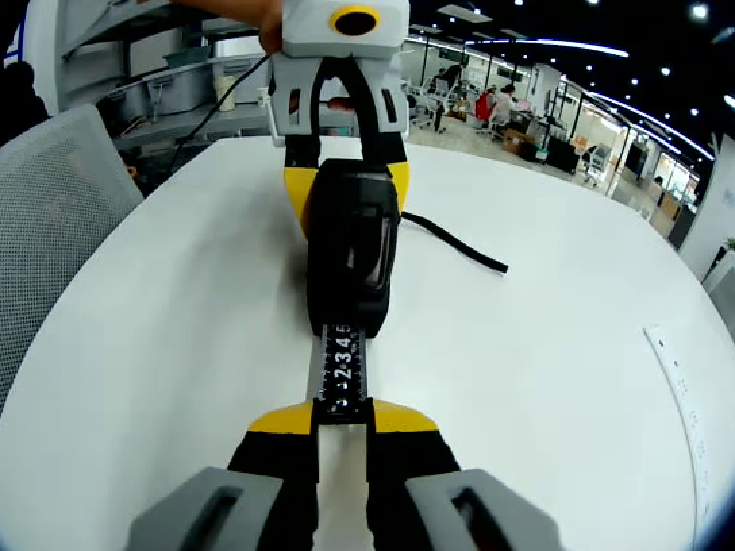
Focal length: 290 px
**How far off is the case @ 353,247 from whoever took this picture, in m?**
0.145 m

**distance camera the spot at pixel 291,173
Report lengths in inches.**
6.7 in

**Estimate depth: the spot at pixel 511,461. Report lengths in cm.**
11.4 cm

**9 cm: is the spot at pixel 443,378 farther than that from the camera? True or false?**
true

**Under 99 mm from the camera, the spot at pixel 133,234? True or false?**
false

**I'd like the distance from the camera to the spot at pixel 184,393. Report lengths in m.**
0.120 m

